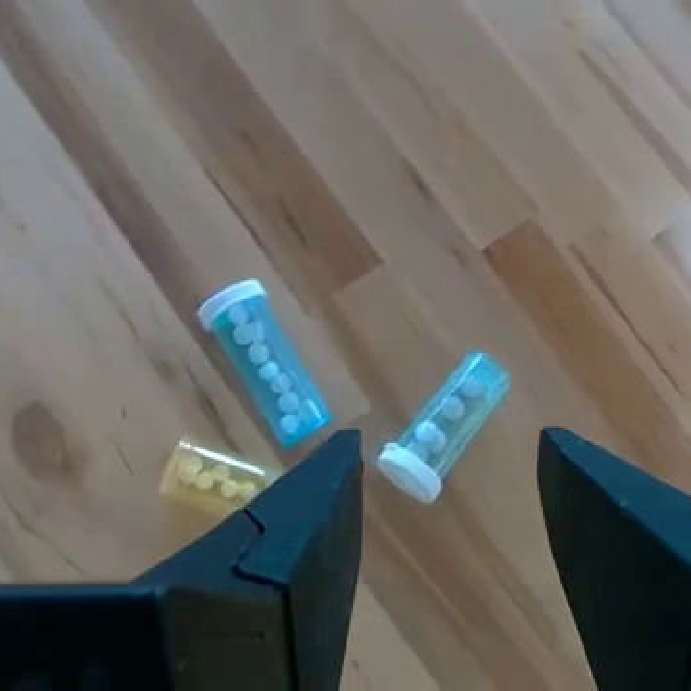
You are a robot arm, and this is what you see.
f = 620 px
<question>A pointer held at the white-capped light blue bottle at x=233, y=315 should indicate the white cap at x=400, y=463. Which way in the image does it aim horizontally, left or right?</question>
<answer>right</answer>
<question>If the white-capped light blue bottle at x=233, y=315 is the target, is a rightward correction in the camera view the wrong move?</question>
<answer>yes</answer>
